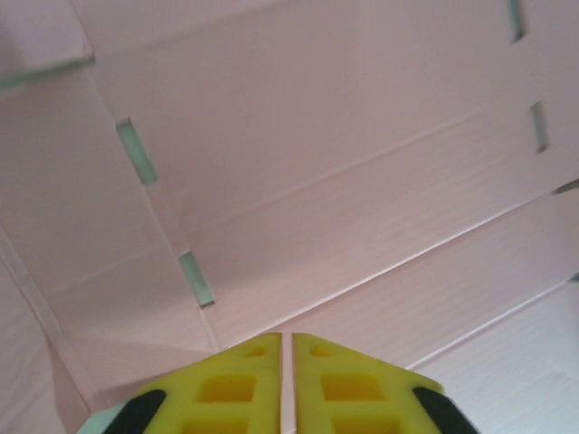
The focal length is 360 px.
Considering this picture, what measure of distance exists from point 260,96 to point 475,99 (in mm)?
83

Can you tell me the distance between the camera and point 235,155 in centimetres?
11.6

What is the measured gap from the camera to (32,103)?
10.0cm

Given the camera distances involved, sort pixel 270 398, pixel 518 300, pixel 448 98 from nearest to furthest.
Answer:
pixel 270 398 < pixel 448 98 < pixel 518 300

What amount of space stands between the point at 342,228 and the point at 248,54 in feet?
0.217

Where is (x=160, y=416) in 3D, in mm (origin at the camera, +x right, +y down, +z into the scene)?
(-20, 31, 56)

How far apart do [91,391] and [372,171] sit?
4.74 inches

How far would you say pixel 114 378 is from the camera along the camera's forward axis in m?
0.116

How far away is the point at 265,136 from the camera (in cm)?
11.7

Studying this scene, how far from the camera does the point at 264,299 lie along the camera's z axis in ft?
0.409

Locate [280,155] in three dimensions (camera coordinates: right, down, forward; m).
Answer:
(-0.001, -0.021, 0.119)

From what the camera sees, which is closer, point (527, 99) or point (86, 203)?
point (86, 203)

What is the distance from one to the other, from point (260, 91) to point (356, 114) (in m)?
0.035

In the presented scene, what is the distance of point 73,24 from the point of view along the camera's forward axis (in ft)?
0.329

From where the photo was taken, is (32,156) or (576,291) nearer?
(32,156)

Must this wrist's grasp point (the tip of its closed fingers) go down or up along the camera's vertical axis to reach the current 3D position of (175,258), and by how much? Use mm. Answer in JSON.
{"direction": "up", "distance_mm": 22}

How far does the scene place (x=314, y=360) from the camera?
0.073 meters

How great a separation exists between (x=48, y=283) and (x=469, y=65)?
0.534 feet

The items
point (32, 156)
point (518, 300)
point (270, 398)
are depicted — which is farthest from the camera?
point (518, 300)

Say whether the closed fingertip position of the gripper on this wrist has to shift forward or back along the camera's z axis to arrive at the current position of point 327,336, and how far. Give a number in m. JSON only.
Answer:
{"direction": "forward", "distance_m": 0.040}

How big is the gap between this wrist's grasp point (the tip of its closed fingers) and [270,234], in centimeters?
4.2

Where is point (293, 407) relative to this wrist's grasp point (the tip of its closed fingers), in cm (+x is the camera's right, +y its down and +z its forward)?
(0.3, 3.5, 3.7)

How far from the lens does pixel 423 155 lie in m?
0.132

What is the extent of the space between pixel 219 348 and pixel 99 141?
7.8 cm

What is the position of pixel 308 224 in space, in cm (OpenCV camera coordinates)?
(0.8, 0.2, 12.5)

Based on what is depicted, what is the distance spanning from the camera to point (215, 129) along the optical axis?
0.371 feet

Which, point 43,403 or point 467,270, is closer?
point 43,403
